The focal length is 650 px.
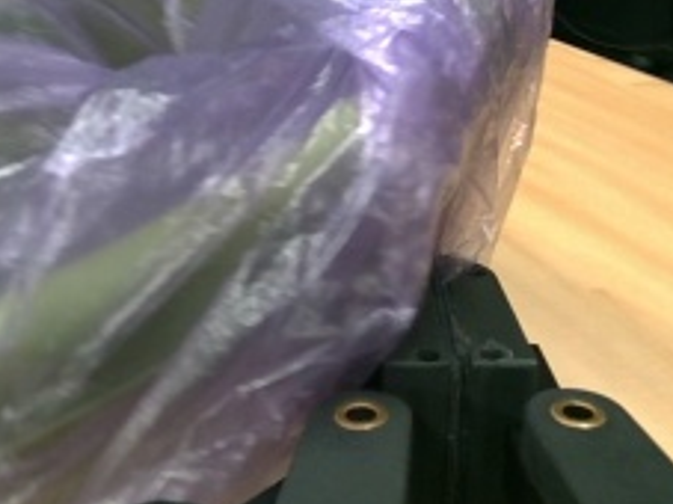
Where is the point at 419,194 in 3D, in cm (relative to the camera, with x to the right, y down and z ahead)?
(1.1, -0.7, 8.2)

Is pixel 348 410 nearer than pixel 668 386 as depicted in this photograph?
Yes

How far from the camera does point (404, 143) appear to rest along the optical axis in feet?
0.27

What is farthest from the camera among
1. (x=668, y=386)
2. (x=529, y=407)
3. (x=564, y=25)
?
(x=564, y=25)

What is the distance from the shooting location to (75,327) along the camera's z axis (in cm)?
8.0

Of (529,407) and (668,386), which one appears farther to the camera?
(668,386)

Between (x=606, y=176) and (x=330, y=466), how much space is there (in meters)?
0.34

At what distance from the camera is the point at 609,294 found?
29.4cm

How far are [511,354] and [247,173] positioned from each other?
0.130ft

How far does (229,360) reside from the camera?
0.08 meters

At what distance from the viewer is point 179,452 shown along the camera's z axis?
86 mm

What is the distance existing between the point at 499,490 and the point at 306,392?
2.7 centimetres

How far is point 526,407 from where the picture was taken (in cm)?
7.0

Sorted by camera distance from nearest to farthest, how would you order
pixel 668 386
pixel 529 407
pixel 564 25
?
pixel 529 407 → pixel 668 386 → pixel 564 25

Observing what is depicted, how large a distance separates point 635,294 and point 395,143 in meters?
0.25

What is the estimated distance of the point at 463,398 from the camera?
78 mm

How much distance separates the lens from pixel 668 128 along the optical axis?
38.1 centimetres

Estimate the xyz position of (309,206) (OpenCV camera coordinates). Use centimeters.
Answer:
(-0.3, -0.6, 8.0)

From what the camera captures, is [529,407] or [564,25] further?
[564,25]

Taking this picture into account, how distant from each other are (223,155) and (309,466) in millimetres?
40

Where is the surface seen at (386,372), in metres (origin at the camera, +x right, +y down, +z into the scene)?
(0.006, 0.015, 0.080)

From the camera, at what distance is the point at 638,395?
0.25 metres

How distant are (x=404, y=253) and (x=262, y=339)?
0.069 feet
